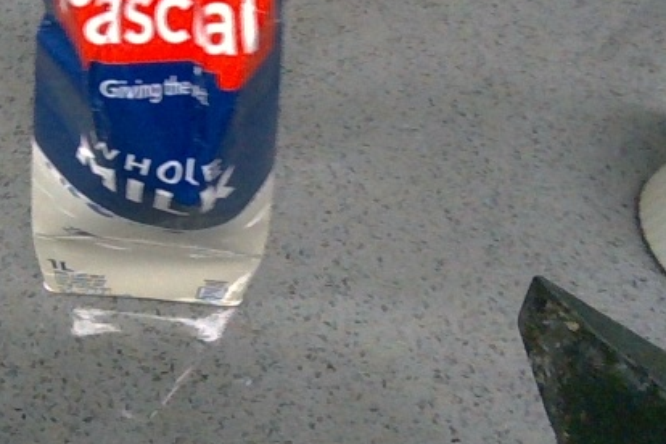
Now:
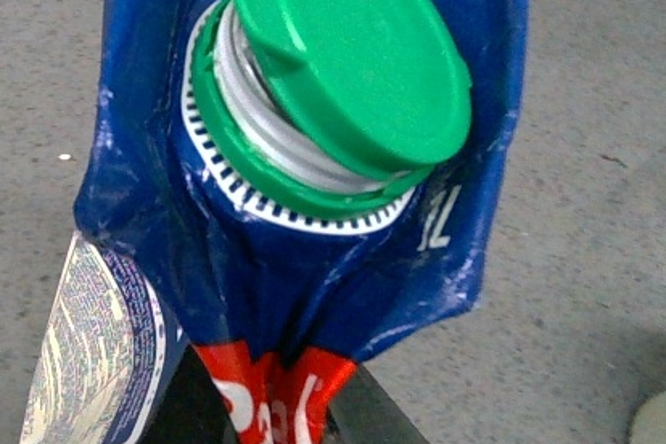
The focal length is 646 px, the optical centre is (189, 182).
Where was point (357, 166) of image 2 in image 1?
moved
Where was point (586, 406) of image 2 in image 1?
[599, 178]
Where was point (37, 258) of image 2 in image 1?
hidden
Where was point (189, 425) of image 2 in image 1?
on the gripper
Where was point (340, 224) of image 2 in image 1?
moved
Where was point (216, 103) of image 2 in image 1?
out of view
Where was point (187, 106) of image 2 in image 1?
moved
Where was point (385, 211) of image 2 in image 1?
moved
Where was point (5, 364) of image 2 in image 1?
hidden
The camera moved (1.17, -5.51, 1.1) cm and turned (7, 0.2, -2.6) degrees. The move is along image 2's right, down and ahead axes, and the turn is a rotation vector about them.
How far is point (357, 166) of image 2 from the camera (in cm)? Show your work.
Same point in image 1: it moved, so can't triangulate
Depth by eye ≈ 6.2 cm
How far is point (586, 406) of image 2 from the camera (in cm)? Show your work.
Same point in image 1: (599, 178)
Lens distortion: small
Corrected for the turn = (599, 178) rotated by (-7, -0.2, 2.6) degrees = (597, 276)
Shift in y = 276 - 406 = -130 px
Pixels from centre = 276 - 182 = 94 px
Depth = (focal length × move down - pixels from centre × move ahead) / shift = (646 × (-5.51) - 94 × 1.1) / (-130) = (-3559.46 - 103.4) / (-130) = -3662.86 / (-130) = 28.2 cm
